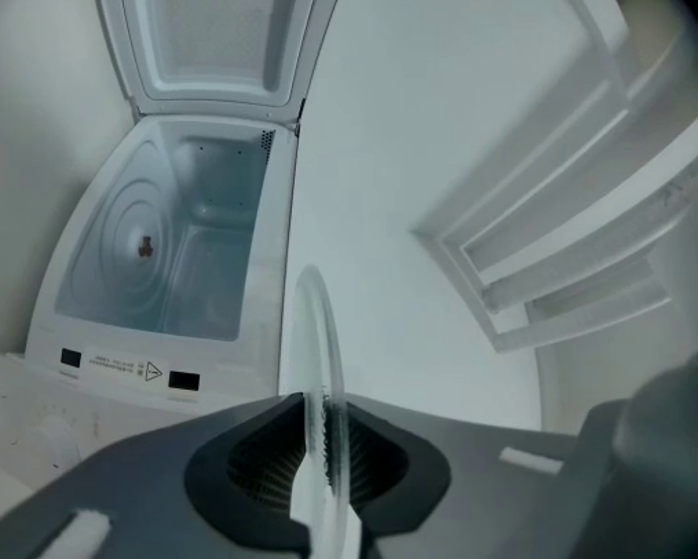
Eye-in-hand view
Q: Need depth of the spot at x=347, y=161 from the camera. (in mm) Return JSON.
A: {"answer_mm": 564}
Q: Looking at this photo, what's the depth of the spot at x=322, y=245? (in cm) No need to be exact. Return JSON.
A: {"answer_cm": 65}
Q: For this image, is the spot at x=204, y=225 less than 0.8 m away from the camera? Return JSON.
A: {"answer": true}
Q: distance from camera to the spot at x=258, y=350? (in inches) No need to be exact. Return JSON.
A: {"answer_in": 5}
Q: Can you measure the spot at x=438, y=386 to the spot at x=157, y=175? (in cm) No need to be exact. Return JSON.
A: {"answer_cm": 87}
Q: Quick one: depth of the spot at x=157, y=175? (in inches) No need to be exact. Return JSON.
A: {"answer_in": 9}
